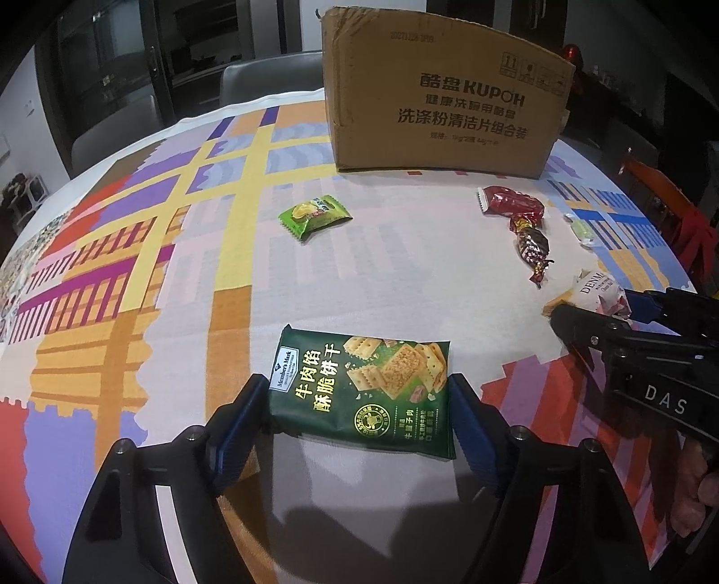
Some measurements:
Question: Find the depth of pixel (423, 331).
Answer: 13.7 cm

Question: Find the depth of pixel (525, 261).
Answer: 16.7 cm

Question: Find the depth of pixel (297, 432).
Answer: 10.6 cm

